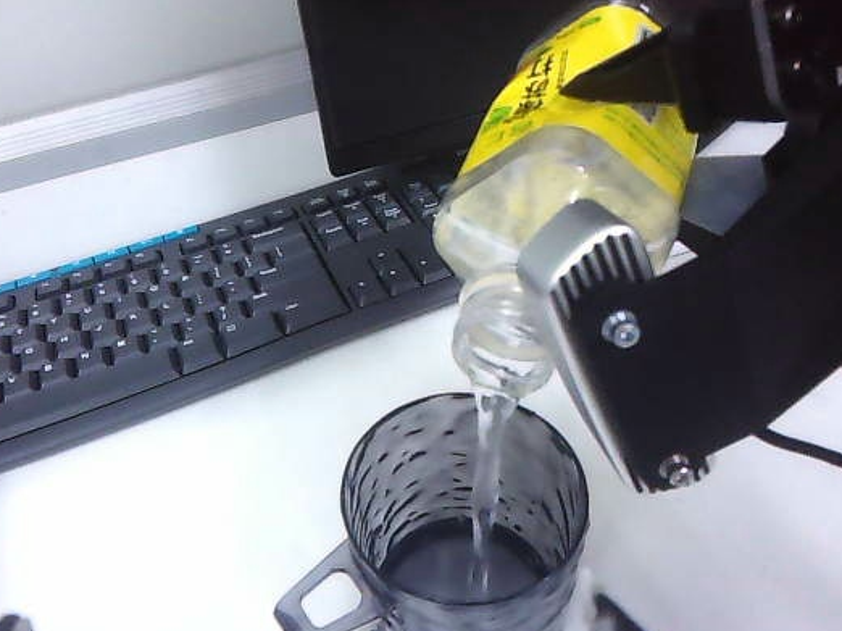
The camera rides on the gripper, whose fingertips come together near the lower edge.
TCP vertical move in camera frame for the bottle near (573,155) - Up
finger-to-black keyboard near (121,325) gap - 35.2 centimetres
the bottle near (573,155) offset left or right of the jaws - 6.0 centimetres to the right
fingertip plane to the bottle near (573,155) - 12.9 centimetres
